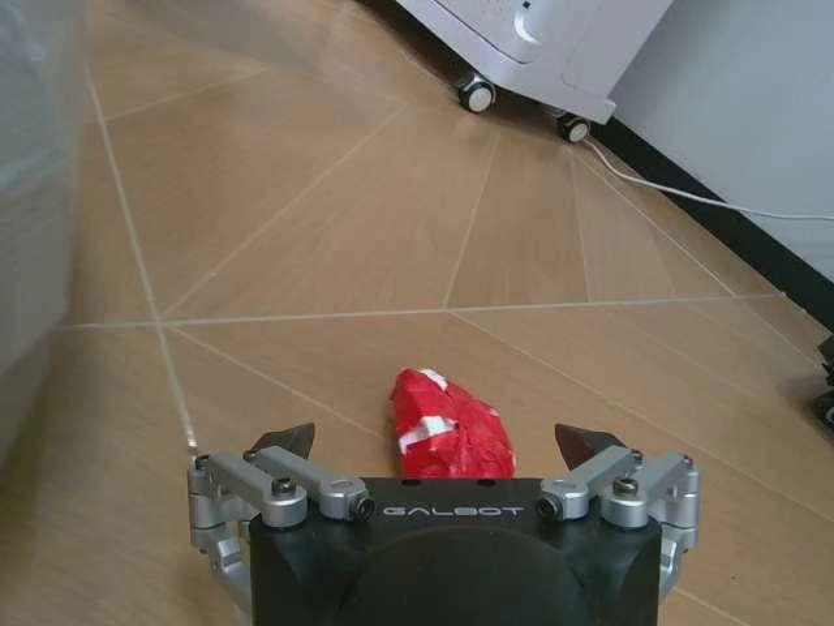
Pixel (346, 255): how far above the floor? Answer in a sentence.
Its height is 0.0 cm.
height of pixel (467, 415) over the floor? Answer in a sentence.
Its height is 4.0 cm.
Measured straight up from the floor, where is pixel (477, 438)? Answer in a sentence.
It's 4.1 cm up.
